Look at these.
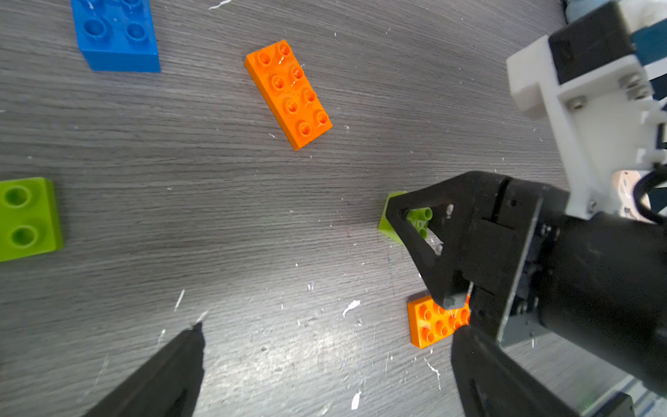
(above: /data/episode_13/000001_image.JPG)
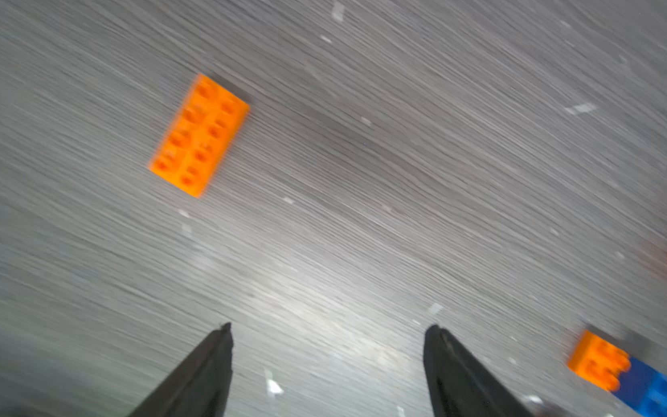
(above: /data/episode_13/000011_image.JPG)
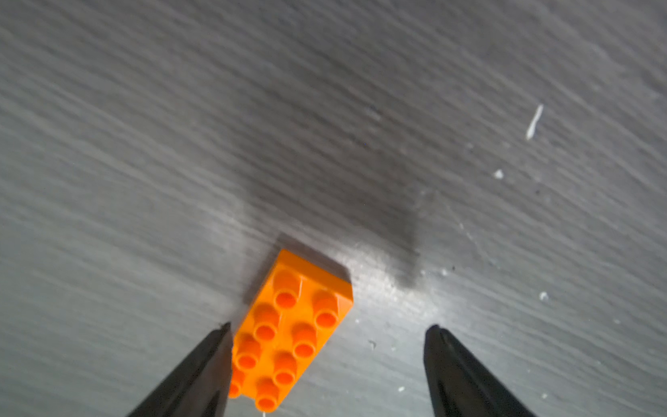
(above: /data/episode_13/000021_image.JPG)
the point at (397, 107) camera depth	8.3 cm
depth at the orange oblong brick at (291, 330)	10.2 cm
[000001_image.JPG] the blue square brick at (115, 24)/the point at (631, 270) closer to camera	The point at (631, 270)
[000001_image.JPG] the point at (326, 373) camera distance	18.7 cm
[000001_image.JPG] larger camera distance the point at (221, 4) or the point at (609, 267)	The point at (221, 4)
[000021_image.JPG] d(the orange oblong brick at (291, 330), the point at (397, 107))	8.2 cm
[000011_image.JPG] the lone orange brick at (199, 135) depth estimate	15.7 cm
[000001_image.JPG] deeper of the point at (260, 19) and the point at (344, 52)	The point at (344, 52)
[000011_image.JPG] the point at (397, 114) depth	18.2 cm
